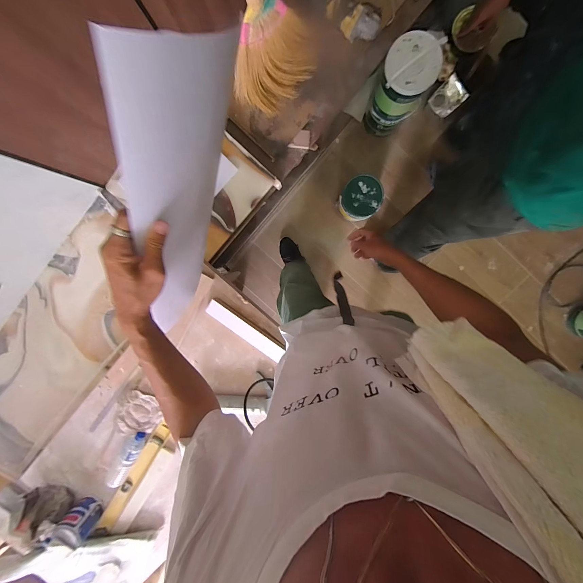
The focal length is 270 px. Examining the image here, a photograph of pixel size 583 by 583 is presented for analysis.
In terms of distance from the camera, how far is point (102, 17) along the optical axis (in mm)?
601

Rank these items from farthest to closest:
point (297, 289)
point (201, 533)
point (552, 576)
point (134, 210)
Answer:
point (297, 289) > point (134, 210) > point (201, 533) > point (552, 576)

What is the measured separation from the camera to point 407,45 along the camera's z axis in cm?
85.3

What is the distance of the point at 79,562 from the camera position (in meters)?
1.041

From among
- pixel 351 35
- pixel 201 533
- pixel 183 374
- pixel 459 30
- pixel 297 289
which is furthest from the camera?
pixel 459 30

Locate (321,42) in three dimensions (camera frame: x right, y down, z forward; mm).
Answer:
(97, -791, 856)

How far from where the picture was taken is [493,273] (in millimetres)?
1356

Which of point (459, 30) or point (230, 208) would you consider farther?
point (459, 30)

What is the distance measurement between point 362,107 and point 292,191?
1.521ft

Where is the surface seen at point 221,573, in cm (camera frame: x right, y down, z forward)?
(-5.2, 20.7, 19.8)

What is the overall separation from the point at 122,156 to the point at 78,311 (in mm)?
985

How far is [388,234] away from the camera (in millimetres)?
1176

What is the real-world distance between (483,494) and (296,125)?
1011 mm

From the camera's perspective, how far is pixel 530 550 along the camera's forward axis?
0.446ft

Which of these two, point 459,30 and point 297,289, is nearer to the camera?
point 297,289

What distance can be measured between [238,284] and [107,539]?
3.608 ft

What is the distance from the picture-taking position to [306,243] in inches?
54.58

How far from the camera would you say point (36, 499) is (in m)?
0.945

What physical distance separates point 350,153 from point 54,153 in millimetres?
1116

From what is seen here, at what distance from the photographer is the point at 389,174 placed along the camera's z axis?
51.87 inches

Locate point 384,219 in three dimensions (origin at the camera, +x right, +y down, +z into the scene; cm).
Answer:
(45.8, -35.3, 132.2)

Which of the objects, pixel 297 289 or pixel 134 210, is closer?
pixel 134 210

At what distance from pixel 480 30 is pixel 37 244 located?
5.840 feet
